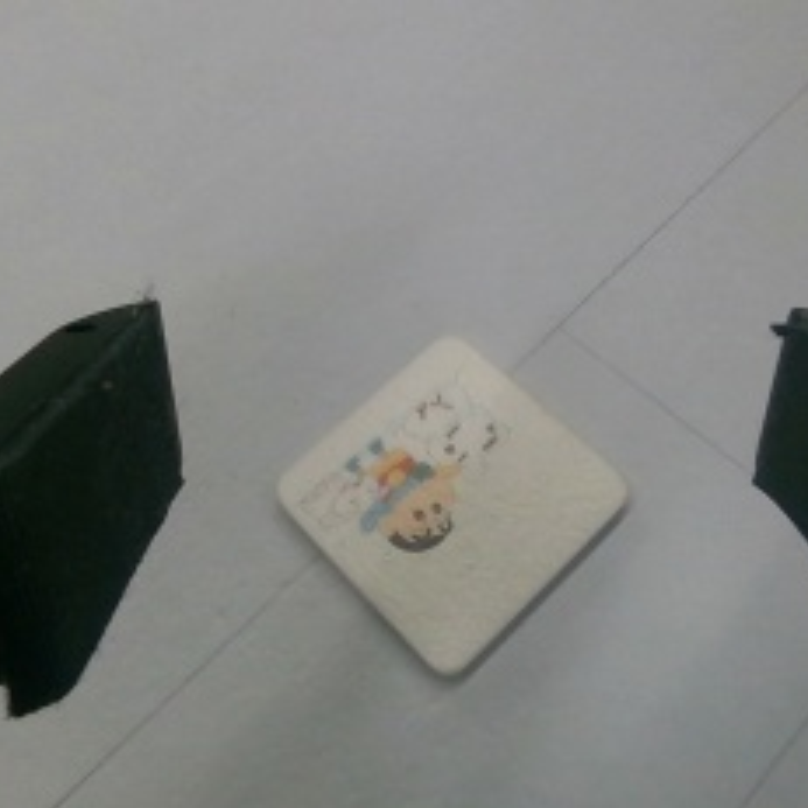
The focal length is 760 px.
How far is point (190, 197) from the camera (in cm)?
21.1
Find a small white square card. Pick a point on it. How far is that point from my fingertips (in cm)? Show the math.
Where the fingertips would meet: pixel (453, 387), depth ~ 10.8 cm
Small white square card: pixel (456, 505), depth ~ 16.2 cm
Forward = object depth - fingertip depth = 16.2 - 10.8 = 5.4 cm
Right of the fingertips ~ 0.3 cm
Down from the fingertips ~ 2.3 cm
Straight-line distance = sqrt(forward**2 + right**2 + down**2) = sqrt(5.4**2 + 0.3**2 + 2.3**2) = 5.9 cm
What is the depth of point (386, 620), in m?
0.159
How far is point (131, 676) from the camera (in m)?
0.158
